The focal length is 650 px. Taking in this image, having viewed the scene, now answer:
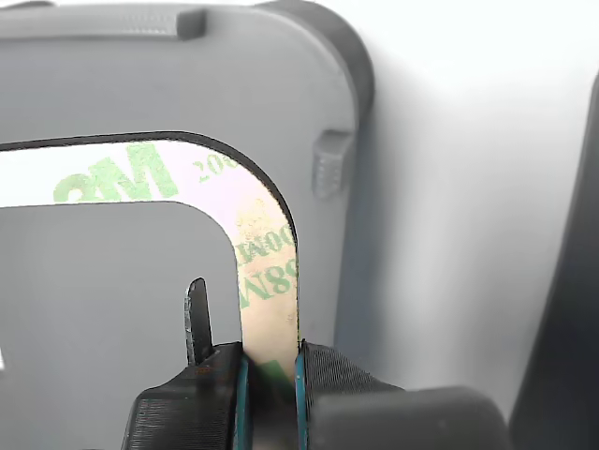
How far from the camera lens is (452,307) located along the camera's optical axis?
0.815 ft

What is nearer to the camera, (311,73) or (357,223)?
(311,73)

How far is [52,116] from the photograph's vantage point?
0.182m

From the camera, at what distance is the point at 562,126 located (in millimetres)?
210

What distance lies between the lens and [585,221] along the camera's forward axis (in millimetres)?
216

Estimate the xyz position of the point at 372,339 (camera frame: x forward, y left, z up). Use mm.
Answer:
(261, -26, -41)

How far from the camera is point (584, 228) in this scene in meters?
0.217

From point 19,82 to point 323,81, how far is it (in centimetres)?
9.6

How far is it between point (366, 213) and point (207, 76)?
0.300 ft

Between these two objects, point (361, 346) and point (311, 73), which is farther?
point (361, 346)

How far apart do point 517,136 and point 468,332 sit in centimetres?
8.3

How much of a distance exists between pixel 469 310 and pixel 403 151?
70 mm

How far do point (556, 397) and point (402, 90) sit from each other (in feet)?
0.443

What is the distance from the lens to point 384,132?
8.83 inches

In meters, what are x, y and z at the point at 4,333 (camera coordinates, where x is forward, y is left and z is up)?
(0.232, 0.125, -0.038)

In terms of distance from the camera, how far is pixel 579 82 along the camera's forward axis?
0.662 ft

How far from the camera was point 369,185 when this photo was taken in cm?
23.4

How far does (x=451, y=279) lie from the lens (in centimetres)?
24.4

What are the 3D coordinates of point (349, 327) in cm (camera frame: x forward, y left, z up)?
(26.1, -1.6, -3.5)

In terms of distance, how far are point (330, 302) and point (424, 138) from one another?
0.231 ft
